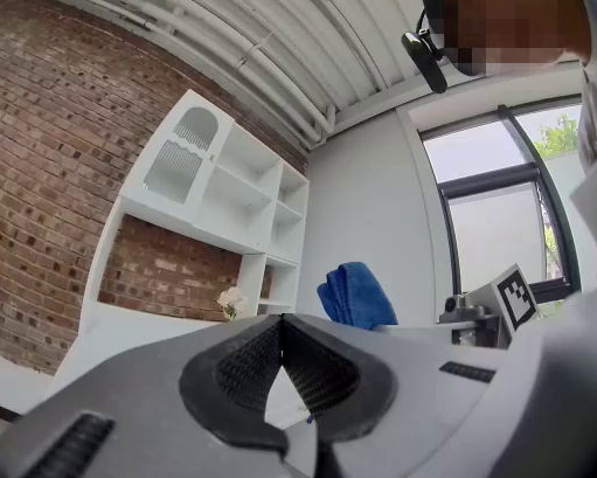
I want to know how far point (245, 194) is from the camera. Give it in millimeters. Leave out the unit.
998
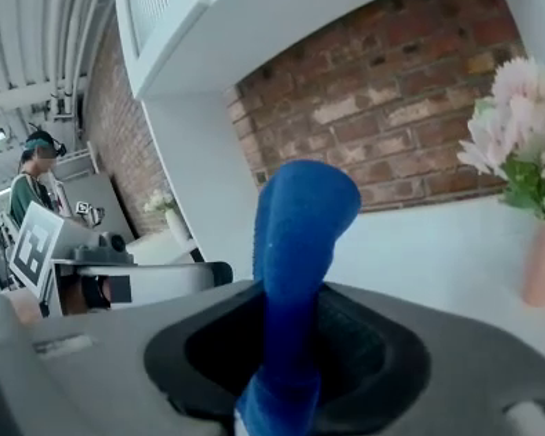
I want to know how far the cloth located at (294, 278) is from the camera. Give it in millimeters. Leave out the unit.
97
